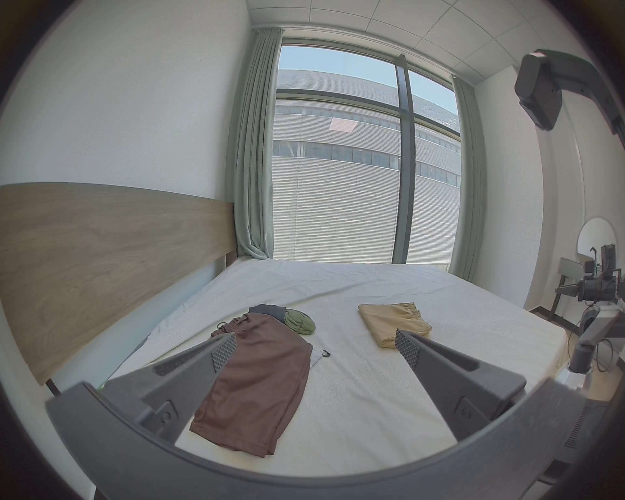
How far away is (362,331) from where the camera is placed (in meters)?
0.58

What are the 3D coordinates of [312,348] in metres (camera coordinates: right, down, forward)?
(0.003, 0.308, 0.483)

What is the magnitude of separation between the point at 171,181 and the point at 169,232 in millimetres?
245

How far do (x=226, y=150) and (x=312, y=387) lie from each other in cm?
154.8

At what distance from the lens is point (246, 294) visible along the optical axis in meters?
0.78

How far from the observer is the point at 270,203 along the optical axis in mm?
1395

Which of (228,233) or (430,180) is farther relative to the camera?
(430,180)

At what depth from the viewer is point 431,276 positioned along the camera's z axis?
4.012 feet

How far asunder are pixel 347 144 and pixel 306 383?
1.81 m

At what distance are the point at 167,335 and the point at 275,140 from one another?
64.64 inches

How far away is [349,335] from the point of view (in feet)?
1.82

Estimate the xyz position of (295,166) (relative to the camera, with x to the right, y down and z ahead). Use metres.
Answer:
(-0.156, -0.778, 1.463)

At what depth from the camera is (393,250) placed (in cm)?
173.7

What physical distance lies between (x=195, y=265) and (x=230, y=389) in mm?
703

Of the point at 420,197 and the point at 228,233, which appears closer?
the point at 228,233

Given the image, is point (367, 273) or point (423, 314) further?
point (367, 273)

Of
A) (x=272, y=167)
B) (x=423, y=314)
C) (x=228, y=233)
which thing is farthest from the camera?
(x=272, y=167)

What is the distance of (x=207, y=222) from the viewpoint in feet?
3.02

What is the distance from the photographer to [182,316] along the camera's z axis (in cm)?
52.7

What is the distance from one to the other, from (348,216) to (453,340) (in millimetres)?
1334

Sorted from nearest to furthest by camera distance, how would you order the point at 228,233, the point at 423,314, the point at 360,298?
the point at 423,314 → the point at 360,298 → the point at 228,233

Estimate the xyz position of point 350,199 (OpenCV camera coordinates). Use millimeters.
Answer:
(371, -491, 1584)

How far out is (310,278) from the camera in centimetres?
108.3
